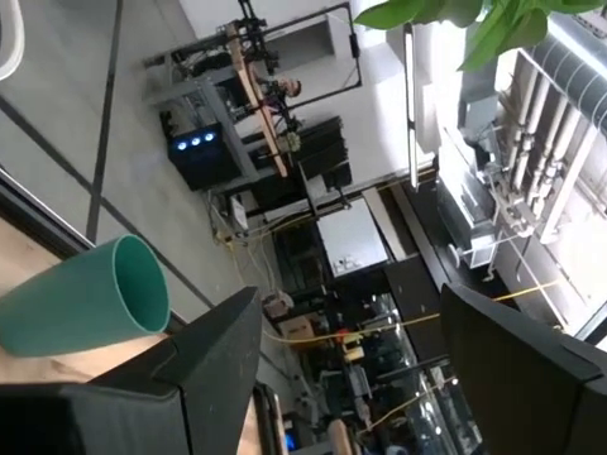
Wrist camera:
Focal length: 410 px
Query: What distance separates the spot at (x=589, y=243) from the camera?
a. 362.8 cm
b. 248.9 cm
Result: a
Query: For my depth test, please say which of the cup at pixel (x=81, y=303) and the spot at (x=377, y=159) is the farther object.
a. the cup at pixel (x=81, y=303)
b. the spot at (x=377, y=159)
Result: b
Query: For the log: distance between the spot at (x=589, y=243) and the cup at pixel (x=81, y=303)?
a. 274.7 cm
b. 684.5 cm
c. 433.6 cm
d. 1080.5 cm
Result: c
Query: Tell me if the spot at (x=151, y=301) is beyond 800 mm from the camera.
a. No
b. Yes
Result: a
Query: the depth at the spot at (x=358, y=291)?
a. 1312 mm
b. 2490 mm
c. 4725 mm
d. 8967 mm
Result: c
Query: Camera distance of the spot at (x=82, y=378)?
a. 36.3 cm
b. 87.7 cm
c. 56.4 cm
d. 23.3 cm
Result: a
